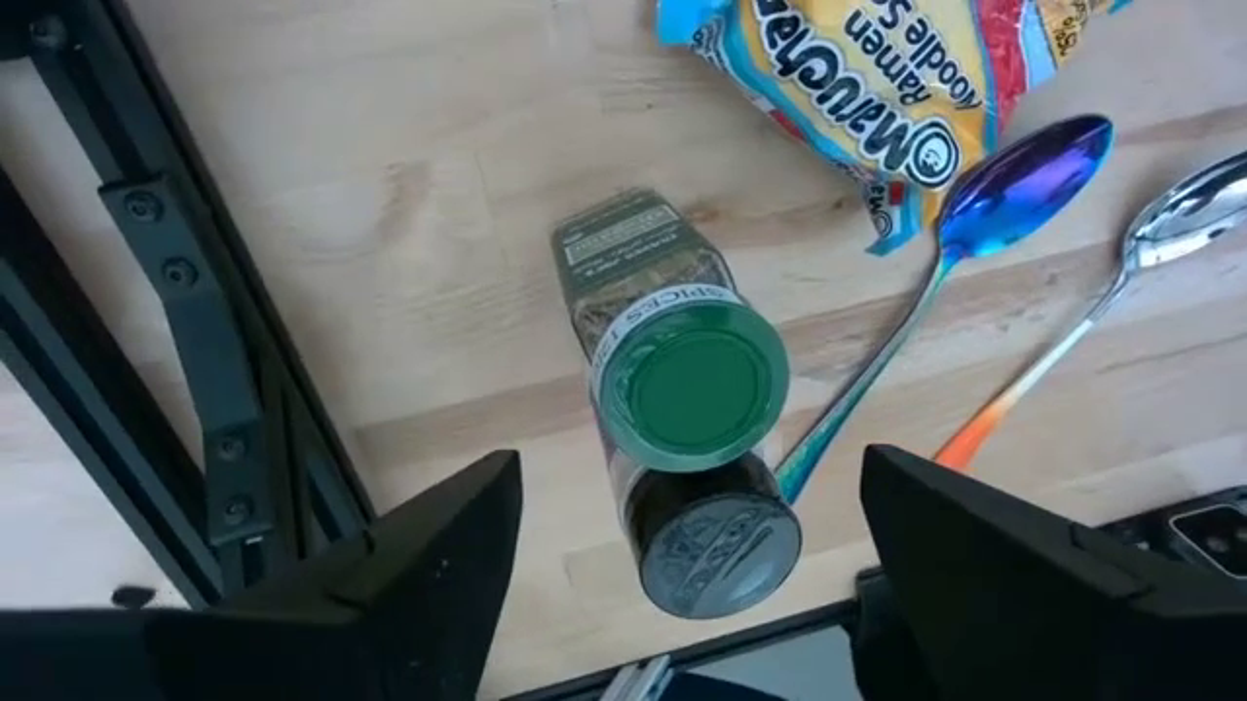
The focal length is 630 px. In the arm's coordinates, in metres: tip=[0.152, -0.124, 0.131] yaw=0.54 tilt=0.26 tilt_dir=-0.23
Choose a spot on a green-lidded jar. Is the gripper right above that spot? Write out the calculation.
Green-lidded jar: at (682, 347)
Spot straight below the gripper: (646, 368)
Error right in the picture ~ 0.008 m
Error up in the picture ~ 0.004 m
Picture right, in the arm's axes = (cos(yaw), sin(yaw)) = (cos(0.54), sin(0.54)) = (0.858, 0.514)
Picture up, in the arm's axes = (-sin(yaw), cos(yaw)) = (-0.514, 0.858)
Move = error right * picture right + error up * picture up = 0.008 * (0.858, 0.514) + 0.004 * (-0.514, 0.858) = (0.005, 0.008) m
Target = tip + move = (0.152, -0.124) + (0.005, 0.008) = (0.157, -0.116) m
Distance to move = sqrt(0.005**2 + 0.008**2) = 0.009 m
Lined up (within 0.02 m)? 0.009 < 0.02, so yes
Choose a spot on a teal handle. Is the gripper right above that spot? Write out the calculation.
Teal handle: at (793, 470)
Spot straight below the gripper: (646, 368)
Error right in the picture ~ 0.092 m
Error up in the picture ~ -0.123 m
Picture right, in the arm's axes = (cos(yaw), sin(yaw)) = (cos(0.54), sin(0.54)) = (0.858, 0.514)
Picture up, in the arm's axes = (-sin(yaw), cos(yaw)) = (-0.514, 0.858)
Move = error right * picture right + error up * picture up = 0.092 * (0.858, 0.514) + (-0.123) * (-0.514, 0.858) = (0.142, -0.058) m
Target = tip + move = (0.152, -0.124) + (0.142, -0.058) = (0.294, -0.182) m
Distance to move = sqrt(0.142**2 + (-0.058)**2) = 0.153 m
Lined up (within 0.02 m)? 0.153 >= 0.02, so no
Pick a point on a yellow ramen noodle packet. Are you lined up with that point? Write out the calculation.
Yellow ramen noodle packet: at (889, 78)
Spot straight below the gripper: (646, 368)
Error right in the picture ~ 0.083 m
Error up in the picture ~ 0.051 m
Picture right, in the arm's axes = (cos(yaw), sin(yaw)) = (cos(0.54), sin(0.54)) = (0.858, 0.514)
Picture up, in the arm's axes = (-sin(yaw), cos(yaw)) = (-0.514, 0.858)
Move = error right * picture right + error up * picture up = 0.083 * (0.858, 0.514) + 0.051 * (-0.514, 0.858) = (0.045, 0.086) m
Target = tip + move = (0.152, -0.124) + (0.045, 0.086) = (0.197, -0.038) m
Distance to move = sqrt(0.045**2 + 0.086**2) = 0.097 m
Lined up (within 0.02 m)? 0.097 >= 0.02, so no
